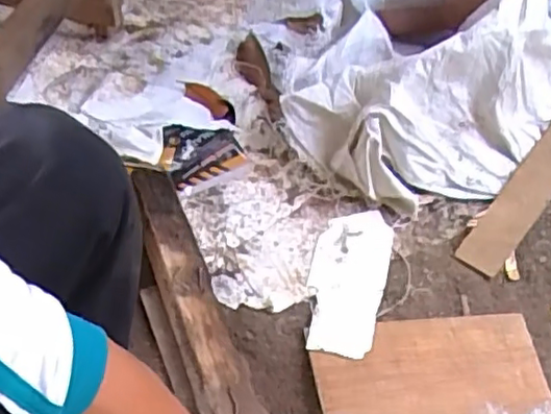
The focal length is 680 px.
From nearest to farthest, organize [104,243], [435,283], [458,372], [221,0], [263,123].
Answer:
[104,243], [458,372], [435,283], [263,123], [221,0]

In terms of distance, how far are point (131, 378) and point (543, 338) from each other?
641 millimetres

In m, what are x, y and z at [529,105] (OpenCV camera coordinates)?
(0.380, -0.151, 1.054)

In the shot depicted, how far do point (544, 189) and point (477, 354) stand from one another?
1.007ft

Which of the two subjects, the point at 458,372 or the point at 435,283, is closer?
the point at 458,372

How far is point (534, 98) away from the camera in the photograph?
1.06 metres

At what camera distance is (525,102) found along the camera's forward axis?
1043mm

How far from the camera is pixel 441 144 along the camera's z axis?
1.01m

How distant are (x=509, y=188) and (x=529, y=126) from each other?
11.2cm

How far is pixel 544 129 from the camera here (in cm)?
106.7

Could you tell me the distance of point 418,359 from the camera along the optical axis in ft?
2.71

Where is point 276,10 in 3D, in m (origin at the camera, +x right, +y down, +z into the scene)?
(0.001, -0.371, 1.298)

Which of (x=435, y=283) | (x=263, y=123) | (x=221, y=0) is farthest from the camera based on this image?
(x=221, y=0)

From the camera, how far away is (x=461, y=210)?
99.5 cm

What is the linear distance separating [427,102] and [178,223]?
39.5 centimetres

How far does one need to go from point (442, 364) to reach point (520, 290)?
178 millimetres

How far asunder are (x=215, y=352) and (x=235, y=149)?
39.6cm

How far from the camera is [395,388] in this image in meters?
0.80

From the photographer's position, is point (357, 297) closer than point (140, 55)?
Yes

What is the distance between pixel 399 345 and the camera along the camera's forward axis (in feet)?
2.75

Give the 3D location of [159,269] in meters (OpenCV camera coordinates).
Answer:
(-0.148, 0.080, 0.854)

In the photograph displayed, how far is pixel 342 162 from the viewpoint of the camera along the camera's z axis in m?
0.99
